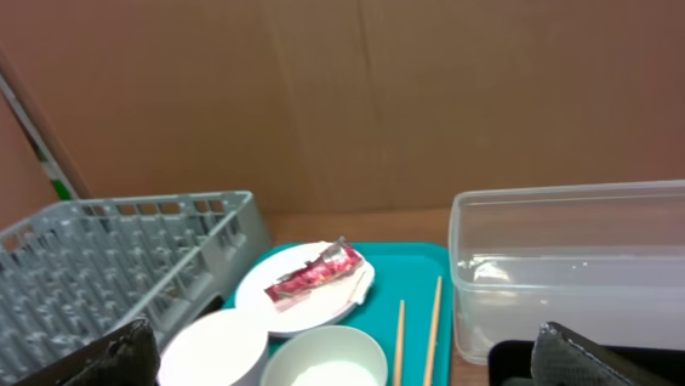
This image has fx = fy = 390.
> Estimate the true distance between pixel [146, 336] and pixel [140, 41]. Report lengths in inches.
29.1 in
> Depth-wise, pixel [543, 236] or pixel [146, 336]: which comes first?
pixel [146, 336]
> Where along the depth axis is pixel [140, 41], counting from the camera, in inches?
27.2 in
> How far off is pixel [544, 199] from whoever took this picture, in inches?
18.9 in
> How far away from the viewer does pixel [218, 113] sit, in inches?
28.2 in
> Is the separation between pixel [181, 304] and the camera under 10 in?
no
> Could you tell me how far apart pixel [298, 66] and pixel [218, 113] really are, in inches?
7.2 in
